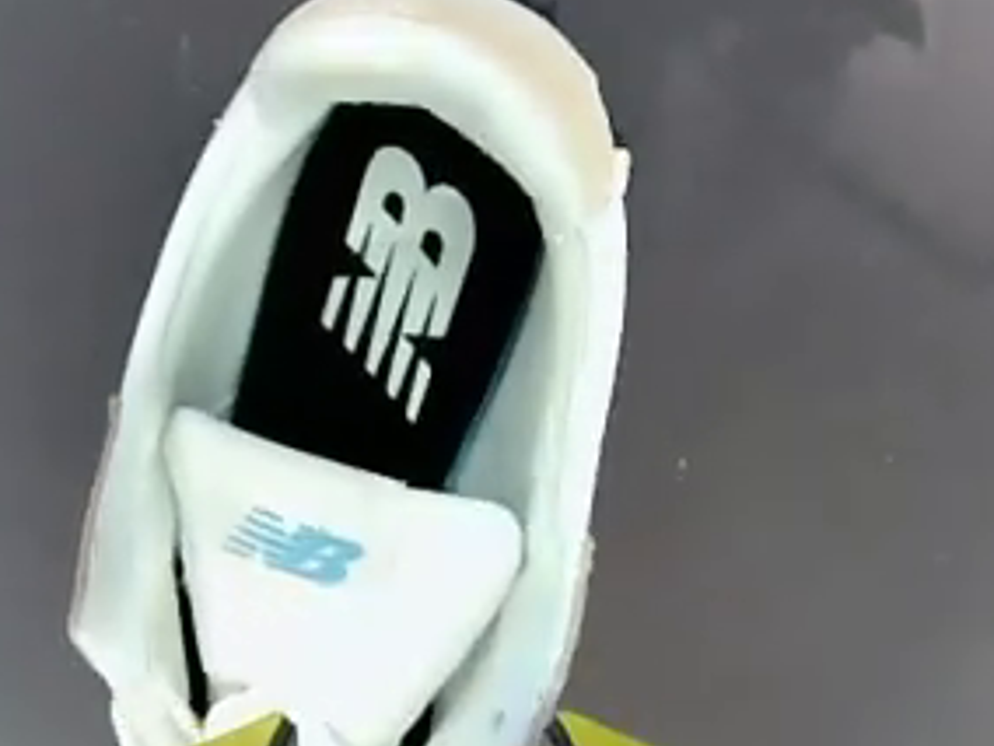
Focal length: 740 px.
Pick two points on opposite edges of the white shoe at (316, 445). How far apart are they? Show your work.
Real size ≈ 9.1 cm
Edge pixels: (120, 398), (589, 512)
Apparent size = √((589 - 120)² + (512 - 398)²) = 483 px
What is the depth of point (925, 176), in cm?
18.2
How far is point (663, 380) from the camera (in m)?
0.21
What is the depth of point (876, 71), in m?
0.17
